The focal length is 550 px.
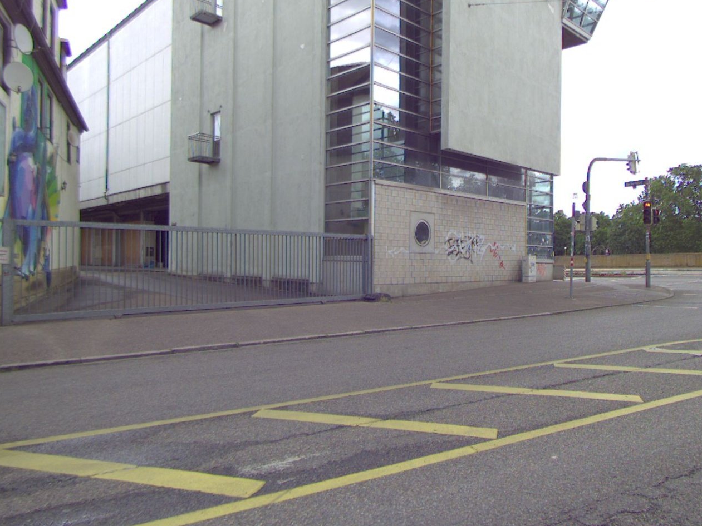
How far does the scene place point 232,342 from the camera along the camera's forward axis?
31.5 feet

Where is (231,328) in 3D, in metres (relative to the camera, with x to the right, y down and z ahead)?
(-2.24, 1.20, 10.47)

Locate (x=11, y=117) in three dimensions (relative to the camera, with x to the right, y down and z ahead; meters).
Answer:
(-8.01, -3.32, 13.22)

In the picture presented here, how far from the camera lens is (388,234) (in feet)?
59.4

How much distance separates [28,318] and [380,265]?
10.0 meters

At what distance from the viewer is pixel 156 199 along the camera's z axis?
125ft

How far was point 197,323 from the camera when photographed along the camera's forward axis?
11.0 metres

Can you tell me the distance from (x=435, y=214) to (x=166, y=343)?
1263 centimetres

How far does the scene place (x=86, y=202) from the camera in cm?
4203

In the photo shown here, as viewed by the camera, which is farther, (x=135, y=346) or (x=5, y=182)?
(x=5, y=182)

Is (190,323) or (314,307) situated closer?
(190,323)

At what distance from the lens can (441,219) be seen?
65.7 feet

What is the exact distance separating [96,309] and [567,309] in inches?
435

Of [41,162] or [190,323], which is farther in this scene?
[41,162]

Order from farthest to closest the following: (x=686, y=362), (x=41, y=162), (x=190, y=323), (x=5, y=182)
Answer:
(x=41, y=162)
(x=5, y=182)
(x=190, y=323)
(x=686, y=362)

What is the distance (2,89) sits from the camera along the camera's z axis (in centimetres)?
1247

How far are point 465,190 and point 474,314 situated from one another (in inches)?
356

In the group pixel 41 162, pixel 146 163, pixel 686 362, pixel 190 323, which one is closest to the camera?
pixel 686 362

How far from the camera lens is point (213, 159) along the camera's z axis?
24.7 m

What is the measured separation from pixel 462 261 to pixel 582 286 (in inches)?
173

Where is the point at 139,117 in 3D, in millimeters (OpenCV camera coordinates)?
(-13115, -8734, 34435)

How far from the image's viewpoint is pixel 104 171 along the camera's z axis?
128 feet

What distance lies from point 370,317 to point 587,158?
1849 centimetres
